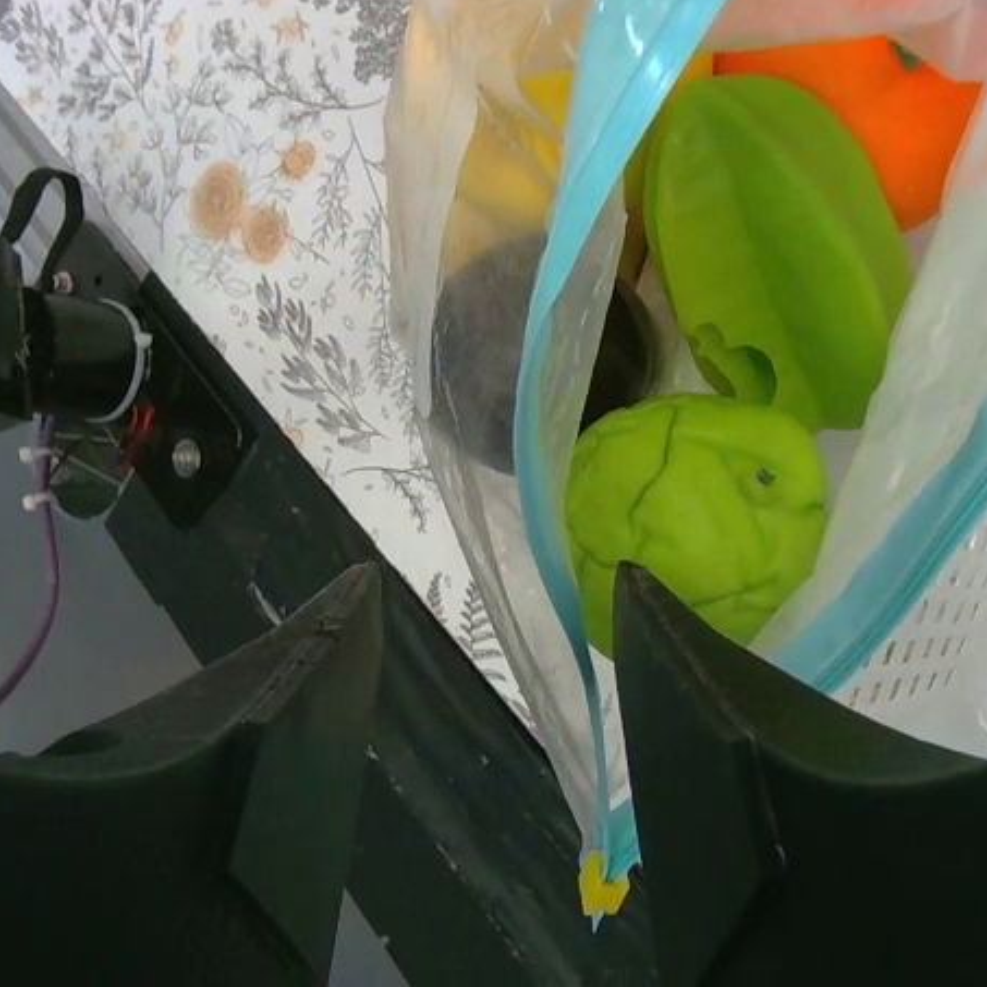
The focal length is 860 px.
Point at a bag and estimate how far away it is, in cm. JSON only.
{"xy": [622, 18], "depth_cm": 8.9}
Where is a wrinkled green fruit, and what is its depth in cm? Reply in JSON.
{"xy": [776, 245], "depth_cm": 18.5}
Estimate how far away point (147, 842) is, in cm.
5.3
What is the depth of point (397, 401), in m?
0.374
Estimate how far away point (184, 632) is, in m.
0.439
